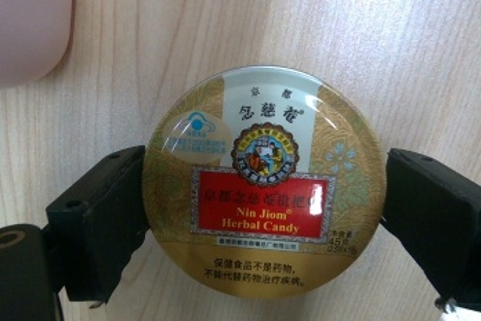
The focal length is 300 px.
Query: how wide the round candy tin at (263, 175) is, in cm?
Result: about 6.2 centimeters
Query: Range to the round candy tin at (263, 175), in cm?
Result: about 7.5 centimeters
